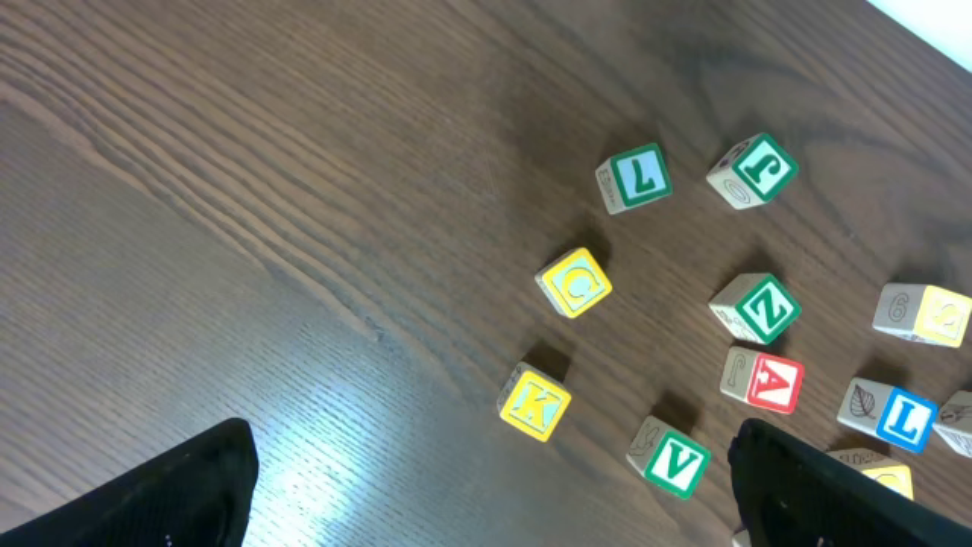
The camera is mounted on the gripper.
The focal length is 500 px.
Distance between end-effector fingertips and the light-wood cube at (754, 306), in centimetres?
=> About 23.8 cm.
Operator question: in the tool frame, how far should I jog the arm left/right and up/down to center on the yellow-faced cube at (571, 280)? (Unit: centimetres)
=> Right: 4.5 cm, down: 5.1 cm.
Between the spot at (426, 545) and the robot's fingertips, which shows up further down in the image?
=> The spot at (426, 545).
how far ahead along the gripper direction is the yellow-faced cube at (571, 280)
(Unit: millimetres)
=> About 173 mm.
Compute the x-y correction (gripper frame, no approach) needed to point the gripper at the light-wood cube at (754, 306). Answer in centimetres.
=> Right: 15.0 cm, down: 6.7 cm.
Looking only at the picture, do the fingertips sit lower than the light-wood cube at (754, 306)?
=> Yes.
